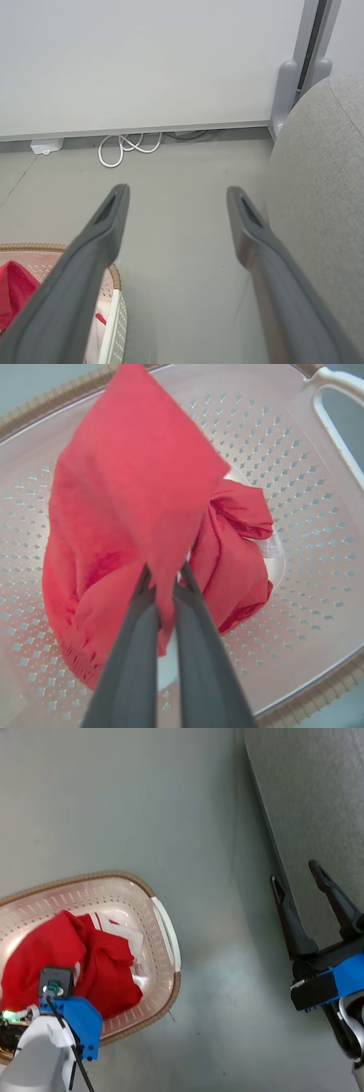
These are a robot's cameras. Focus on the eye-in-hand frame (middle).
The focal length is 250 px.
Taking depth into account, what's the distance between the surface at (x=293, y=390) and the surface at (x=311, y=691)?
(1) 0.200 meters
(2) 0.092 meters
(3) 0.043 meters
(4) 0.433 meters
1
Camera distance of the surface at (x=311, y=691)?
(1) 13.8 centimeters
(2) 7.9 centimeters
1
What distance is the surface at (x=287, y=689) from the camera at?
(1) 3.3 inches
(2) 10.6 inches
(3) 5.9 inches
3
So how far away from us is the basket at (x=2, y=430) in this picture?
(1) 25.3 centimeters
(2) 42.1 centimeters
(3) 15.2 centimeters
3
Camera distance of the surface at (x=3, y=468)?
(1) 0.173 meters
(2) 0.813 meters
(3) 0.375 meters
1
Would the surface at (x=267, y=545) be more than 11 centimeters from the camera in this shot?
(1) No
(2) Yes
2
